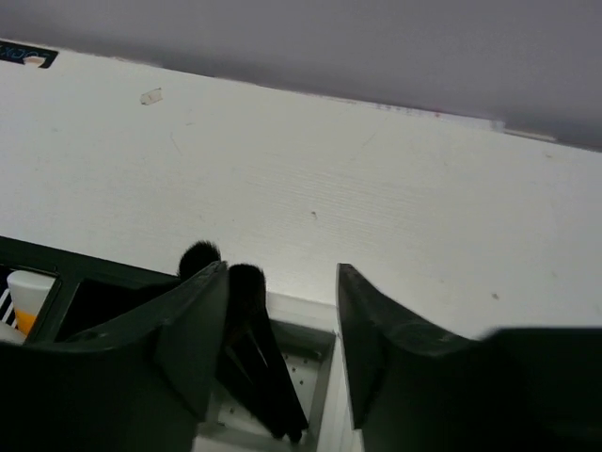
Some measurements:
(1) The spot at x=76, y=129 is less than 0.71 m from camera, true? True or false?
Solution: True.
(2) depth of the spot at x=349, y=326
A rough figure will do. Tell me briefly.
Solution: About 0.11 m from the camera.
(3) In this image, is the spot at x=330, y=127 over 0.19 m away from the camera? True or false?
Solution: True.
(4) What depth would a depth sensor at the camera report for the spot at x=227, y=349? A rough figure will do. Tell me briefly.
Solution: I'd say 0.22 m.
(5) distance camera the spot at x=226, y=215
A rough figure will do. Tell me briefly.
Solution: That's 0.41 m.
